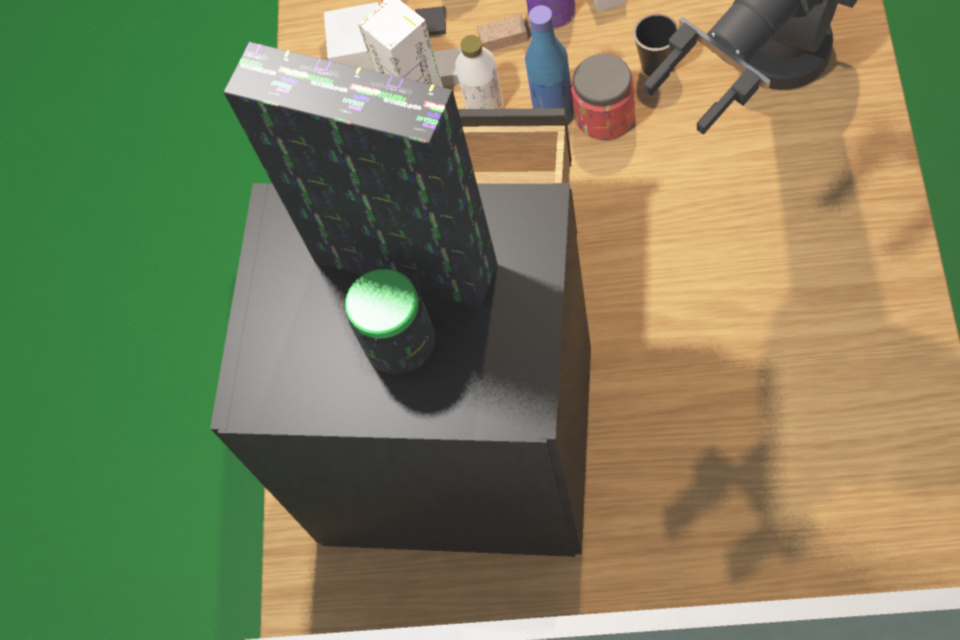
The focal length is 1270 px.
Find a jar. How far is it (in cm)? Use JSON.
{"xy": [603, 96], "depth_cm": 177.1}
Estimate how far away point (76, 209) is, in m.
2.681
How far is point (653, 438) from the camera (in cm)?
165.4
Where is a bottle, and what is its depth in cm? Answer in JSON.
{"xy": [478, 75], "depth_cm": 179.7}
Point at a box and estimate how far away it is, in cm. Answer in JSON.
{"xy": [503, 33], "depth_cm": 192.9}
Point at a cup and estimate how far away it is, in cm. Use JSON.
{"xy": [653, 40], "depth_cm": 188.1}
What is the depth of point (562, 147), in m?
1.562
